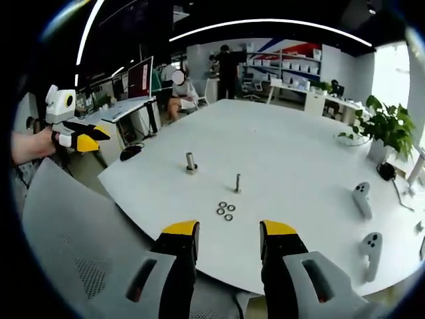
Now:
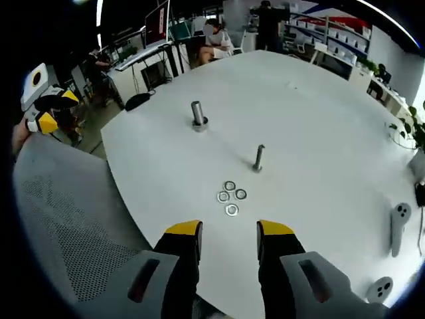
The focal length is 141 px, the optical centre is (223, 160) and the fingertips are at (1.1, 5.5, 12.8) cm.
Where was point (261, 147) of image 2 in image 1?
[239, 175]
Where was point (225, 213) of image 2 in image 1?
[224, 220]
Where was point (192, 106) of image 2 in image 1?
[187, 156]
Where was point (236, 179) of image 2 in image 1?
[226, 200]
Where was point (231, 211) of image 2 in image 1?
[228, 218]
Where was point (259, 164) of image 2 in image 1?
[239, 188]
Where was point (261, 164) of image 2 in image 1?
[240, 188]
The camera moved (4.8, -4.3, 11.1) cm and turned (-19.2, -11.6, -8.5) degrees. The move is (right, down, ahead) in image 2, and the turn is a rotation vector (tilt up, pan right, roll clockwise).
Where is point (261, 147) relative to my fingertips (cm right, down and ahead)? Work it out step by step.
Match in image 1: (239, 175)
Lens distortion: small
Corrected for the turn = (239, 175) rotated by (19.2, 11.6, 8.5) degrees = (271, 131)
Shift in y = 131 − 147 = -16 px
Pixels from centre = 131 − 160 = -29 px
Depth = (focal length × move down − pixels from centre × move ahead) / shift = (141 × (-4.3) − (-29) × 11.1) / (-16) = (-606.3 − (-321.9)) / (-16) = -284.4 / (-16) = 17.8 cm
Right of the camera ≈ 5.0 cm
Down from the camera ≈ -1.8 cm
Offset = (right, down, depth) − fingertips = (5.0, -1.8, 17.8) − (1.1, 5.5, 12.8) = (3.9, -7.3, 5.0) cm
Is that point where the fingertips would close? no
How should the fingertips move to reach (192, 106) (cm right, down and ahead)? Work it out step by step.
Match in image 1: (187, 156)
Lens distortion: small
Corrected for the turn = (187, 156) rotated by (19.2, 11.6, 8.5) degrees = (220, 104)
Shift in x = 220 − 192 = 28 px
Pixels from centre = 220 − 223 = -3 px
Depth = (focal length × move right − pixels from centre × move ahead) / shift = (141 × 4.8 − (-3) × 11.1) / 28 = (676.8 − (-33.3)) / 28 = 710.1 / 28 = 25.4 cm
Right of the camera ≈ -5.9 cm
Down from the camera ≈ -10.6 cm
Offset = (right, down, depth) − fingertips = (-5.9, -10.6, 25.4) − (1.1, 5.5, 12.8) = (-7.0, -16.1, 12.6) cm
Is that point where the fingertips would close? no
